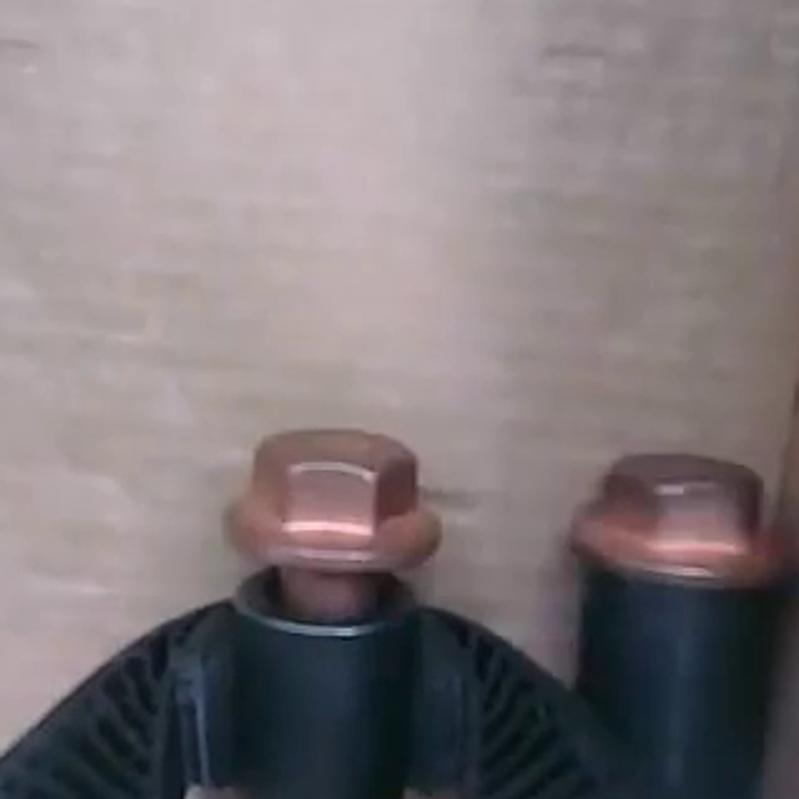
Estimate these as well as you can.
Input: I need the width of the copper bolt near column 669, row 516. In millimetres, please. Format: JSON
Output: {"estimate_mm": 20}
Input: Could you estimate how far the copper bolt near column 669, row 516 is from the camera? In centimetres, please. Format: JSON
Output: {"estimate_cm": 12.7}
